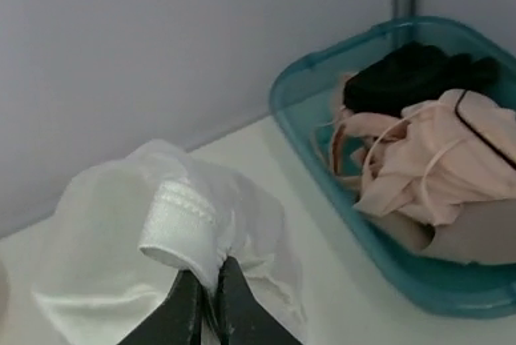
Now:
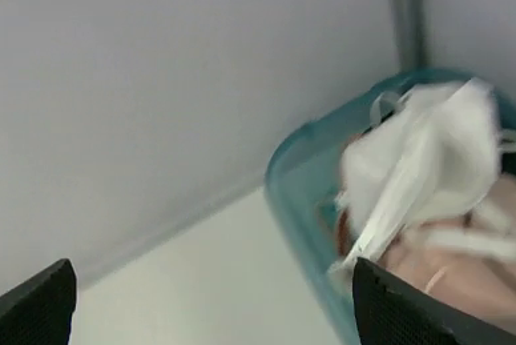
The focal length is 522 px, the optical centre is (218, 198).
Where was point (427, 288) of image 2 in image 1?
[422, 175]
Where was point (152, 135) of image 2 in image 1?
[165, 45]
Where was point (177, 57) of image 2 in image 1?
out of view
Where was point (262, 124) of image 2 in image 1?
[265, 56]
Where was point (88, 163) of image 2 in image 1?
[101, 63]
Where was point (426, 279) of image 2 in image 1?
[421, 167]
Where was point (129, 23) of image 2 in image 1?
out of view
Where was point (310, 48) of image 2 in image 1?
out of view
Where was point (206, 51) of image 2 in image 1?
out of view
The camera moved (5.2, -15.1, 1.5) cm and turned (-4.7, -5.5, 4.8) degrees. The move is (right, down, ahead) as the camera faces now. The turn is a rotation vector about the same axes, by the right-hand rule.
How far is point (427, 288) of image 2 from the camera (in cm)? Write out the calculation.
Same point in image 1: (422, 175)
Lens distortion: small
Corrected for the turn = (422, 175) rotated by (4.7, 5.5, -4.8) degrees = (480, 110)
Disparity in y = 110 - 288 = -178 px
Pixels from centre = 110 - 198 = -88 px
Depth = (focal length * move down - pixels from centre * move ahead) / disparity = (522 * (-15.1) - (-88) * 1.5) / (-178) = (-7882.2 - (-132)) / (-178) = -7750.2 / (-178) = 43.5 cm
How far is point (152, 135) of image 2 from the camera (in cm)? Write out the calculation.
Same point in image 1: (165, 45)
Lens distortion: small
Corrected for the turn = (165, 45) rotated by (4.7, 5.5, -4.8) degrees = (200, 1)
Disparity in y = 1 - 135 = -134 px
Pixels from centre = 1 - 198 = -197 px
Depth = (focal length * move down - pixels from centre * move ahead) / disparity = (522 * (-15.1) - (-197) * 1.5) / (-134) = (-7882.2 - (-295.5)) / (-134) = -7586.7 / (-134) = 56.6 cm
